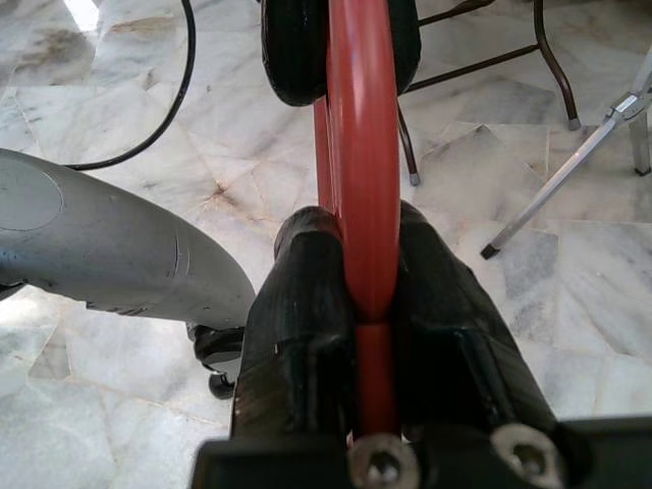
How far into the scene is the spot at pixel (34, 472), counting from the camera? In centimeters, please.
78.8cm
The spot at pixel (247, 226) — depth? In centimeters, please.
103.8cm
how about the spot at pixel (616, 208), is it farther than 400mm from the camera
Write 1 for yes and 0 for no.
1
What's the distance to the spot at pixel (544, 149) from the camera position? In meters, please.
1.067m
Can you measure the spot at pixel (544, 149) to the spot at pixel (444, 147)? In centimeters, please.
25.4cm
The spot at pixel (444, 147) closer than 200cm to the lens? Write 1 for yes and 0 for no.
1
